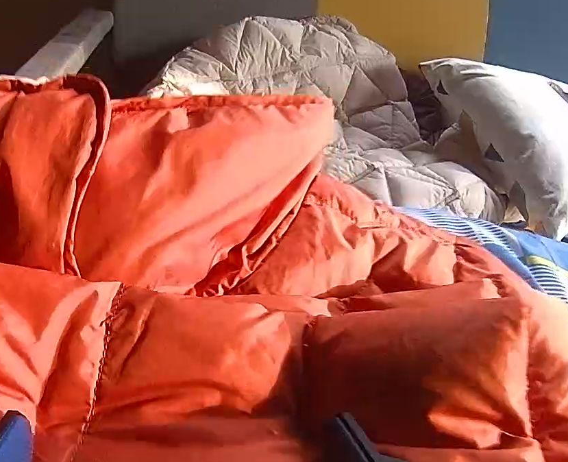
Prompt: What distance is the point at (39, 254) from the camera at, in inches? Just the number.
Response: 5.2

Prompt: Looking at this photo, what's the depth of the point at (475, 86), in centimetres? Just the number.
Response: 57.4

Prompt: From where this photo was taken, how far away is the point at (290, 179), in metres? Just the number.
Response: 0.193

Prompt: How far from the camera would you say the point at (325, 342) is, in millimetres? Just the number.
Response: 129

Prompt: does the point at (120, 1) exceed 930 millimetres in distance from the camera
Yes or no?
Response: no

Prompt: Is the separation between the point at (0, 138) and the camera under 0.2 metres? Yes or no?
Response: yes

